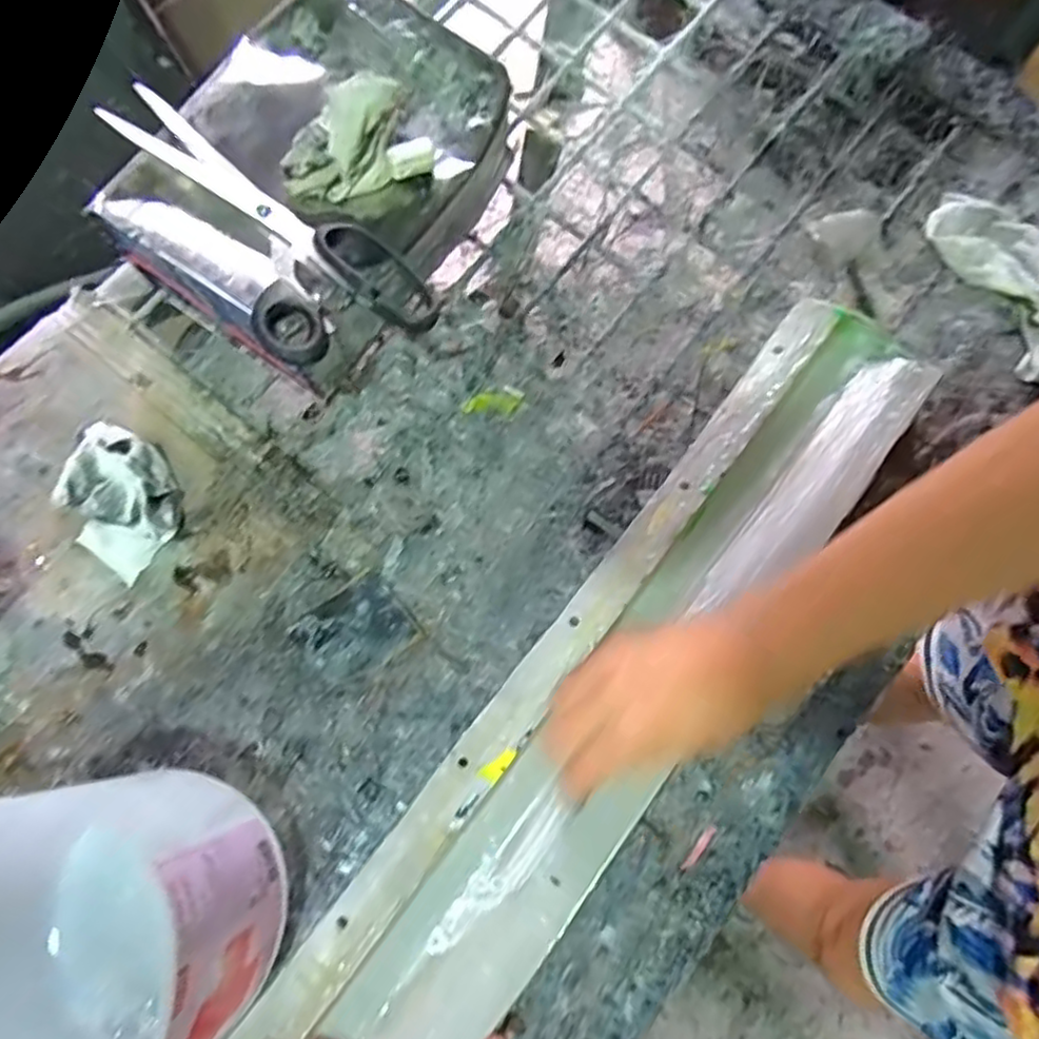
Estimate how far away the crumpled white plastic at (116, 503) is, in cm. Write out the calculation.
Edge pixels: (71, 451), (173, 538)
True span parallel to the image plane ≈ 9.0 cm
Span in pixels = sqrt((173 - 71)^2 + (538 - 451)^2) = 134 px
Focal length ≈ 690 px
Distance from the camera = focal length * true span / span in pixels = 690 * 9.0 / 134 = 46.3 cm
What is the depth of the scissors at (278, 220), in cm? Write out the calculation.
Edge pixels: (132, 85), (439, 315)
True span parallel to the image plane ≈ 23.0 cm
Span in pixels = sqrt((439 - 132)^2 + (315 - 85)^2) = 384 px
Distance from the camera = focal length * true span / span in pixels = 690 * 23.0 / 384 = 41.3 cm
